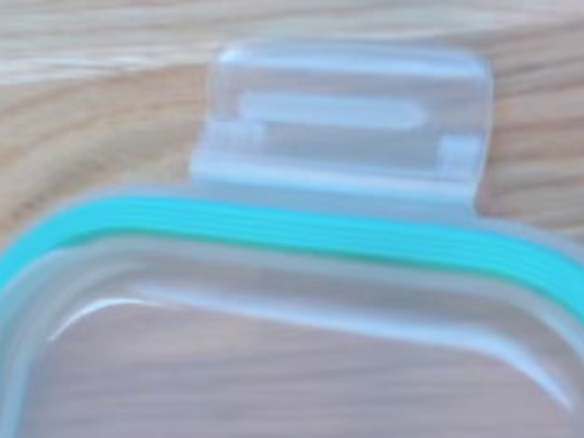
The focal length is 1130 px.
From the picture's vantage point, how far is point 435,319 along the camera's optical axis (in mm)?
176

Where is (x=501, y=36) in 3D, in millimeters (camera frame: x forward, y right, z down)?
(180, 33, -29)

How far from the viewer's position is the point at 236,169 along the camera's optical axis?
0.194 metres

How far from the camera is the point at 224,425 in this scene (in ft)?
0.613

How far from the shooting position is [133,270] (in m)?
0.197

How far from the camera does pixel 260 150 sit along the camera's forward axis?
193mm

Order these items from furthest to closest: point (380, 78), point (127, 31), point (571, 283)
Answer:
point (127, 31), point (380, 78), point (571, 283)

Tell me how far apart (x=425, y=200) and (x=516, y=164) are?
1.5 cm

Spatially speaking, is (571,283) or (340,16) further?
(340,16)

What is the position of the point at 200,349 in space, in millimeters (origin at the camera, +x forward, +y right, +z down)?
(191, -15, 22)

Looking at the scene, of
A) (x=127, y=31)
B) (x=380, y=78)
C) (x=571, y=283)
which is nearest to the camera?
(x=571, y=283)

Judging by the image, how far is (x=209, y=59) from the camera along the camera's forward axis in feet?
0.657

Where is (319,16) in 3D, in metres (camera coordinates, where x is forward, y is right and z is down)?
(0.193, 0.005, -0.035)

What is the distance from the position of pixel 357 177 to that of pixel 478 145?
0.068 ft

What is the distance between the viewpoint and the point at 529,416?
16.8cm

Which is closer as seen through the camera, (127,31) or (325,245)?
(325,245)

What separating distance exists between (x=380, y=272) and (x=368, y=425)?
2.4 centimetres

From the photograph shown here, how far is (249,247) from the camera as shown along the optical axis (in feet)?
0.613

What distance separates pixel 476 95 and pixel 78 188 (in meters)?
0.074

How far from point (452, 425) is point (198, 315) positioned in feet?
0.155

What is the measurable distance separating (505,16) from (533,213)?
0.107 feet

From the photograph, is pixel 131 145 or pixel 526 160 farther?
pixel 131 145

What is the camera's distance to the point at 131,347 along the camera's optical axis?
0.196 meters
